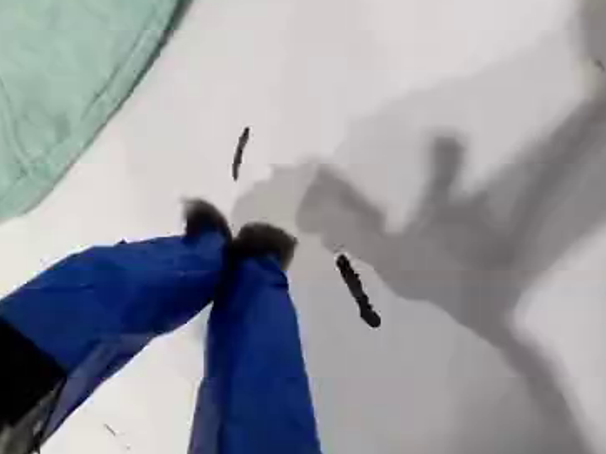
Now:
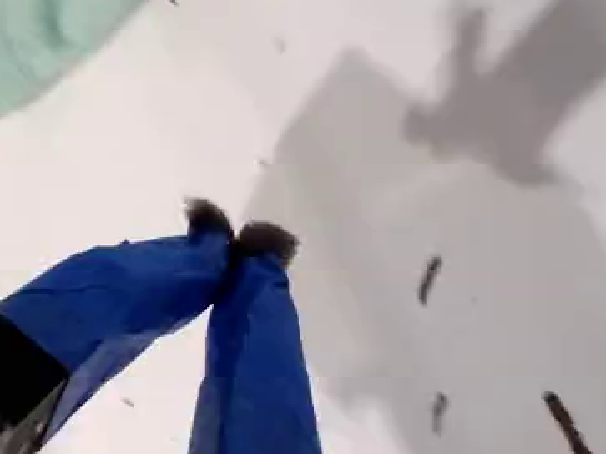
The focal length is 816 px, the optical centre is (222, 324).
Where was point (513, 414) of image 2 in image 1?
[308, 276]
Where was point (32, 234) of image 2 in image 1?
out of view
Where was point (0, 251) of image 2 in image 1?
out of view
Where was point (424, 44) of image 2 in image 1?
out of view
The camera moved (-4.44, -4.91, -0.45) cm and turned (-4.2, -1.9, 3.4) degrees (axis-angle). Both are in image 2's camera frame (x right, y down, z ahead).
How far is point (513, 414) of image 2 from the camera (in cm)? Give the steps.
In image 1: (308, 276)
Lens distortion: small
Corrected for the turn = (308, 276) rotated by (4.2, 1.9, -3.4) degrees = (331, 209)
Parallax in y = 209 − 414 = -205 px
Pixels from centre = 209 − 324 = -115 px
Depth = (focal length × move down − pixels from centre × move ahead) / parallax = (816 × (-4.91) − (-115) × (-0.45)) / (-205) = (-4006.56 − 51.75) / (-205) = -4058.31 / (-205) = 19.8 cm
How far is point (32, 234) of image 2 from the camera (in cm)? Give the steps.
In image 1: out of view, so can't triangulate
Depth ≈ 31.0 cm
